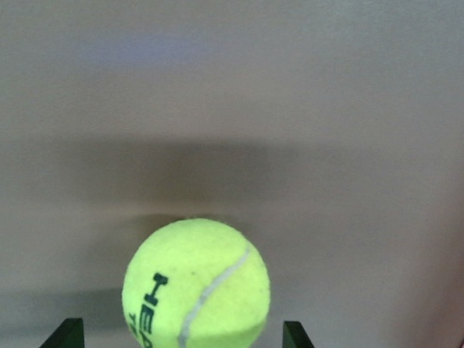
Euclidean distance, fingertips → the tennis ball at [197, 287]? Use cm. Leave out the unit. 4.9
